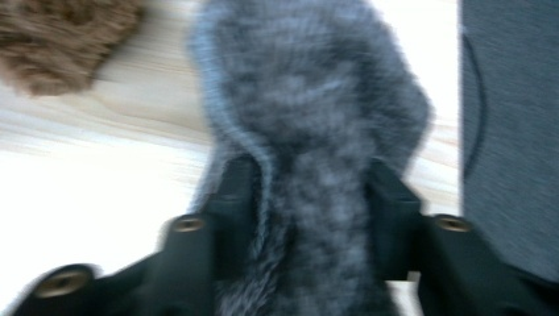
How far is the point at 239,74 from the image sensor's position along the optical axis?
0.312ft

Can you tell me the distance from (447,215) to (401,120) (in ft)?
0.154

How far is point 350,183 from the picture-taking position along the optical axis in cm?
9.3

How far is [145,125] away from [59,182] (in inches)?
2.04

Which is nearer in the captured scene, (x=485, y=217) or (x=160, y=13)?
(x=160, y=13)

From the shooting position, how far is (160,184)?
0.150 metres

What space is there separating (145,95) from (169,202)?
63 millimetres

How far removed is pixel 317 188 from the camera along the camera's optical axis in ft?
0.304

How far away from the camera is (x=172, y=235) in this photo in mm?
65

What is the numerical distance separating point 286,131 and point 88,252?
12.0 centimetres

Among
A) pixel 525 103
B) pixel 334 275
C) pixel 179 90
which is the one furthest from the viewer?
pixel 525 103

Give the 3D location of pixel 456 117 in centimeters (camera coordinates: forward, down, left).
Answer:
(16.5, -2.4, -10.4)

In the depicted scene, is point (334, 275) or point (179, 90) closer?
point (334, 275)

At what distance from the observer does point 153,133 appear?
15.6 centimetres

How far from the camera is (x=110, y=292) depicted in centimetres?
5.8

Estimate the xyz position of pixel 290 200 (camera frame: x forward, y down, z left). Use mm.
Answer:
(94, 14, -4)

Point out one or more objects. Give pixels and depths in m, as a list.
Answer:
- grey furry cloth (310, 107): 0.099 m

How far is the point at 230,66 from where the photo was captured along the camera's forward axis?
0.307 feet
